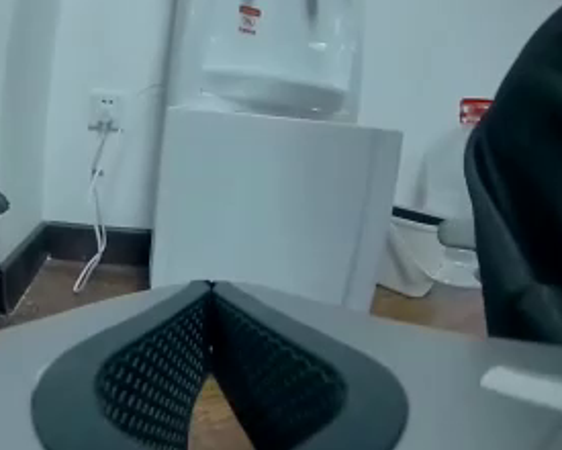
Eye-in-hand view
Q1. Which is at less depth: point (90,279) or point (191,11)? Answer in a sentence.
A1. In the depth comparison of point (90,279) and point (191,11), the closer one is point (191,11).

Q2. Say the depth of the cabinet door located at (278,203). Give it in millimeters. Roughly is fine. Answer in a sentence.
A2. Relative to the camera, the cabinet door located at (278,203) sits at a depth of 487mm.

Q3. Do you think point (107,66) or point (223,205) is closer to the camera? Answer in a sentence.
A3. Depth-wise, of point (107,66) and point (223,205), the nearer is point (223,205).

Q4. Find the depth of point (227,221). Give it in millimeters. Roughly is fine. Answer in a sentence.
A4. Point (227,221) has a depth from the camera of 463mm.

Q5. Tell me which of point (144,140) and point (389,21) is more distant from the lens. Answer in a sentence.
A5. Comparing how far point (144,140) and point (389,21) are from the camera, the farther is point (389,21).

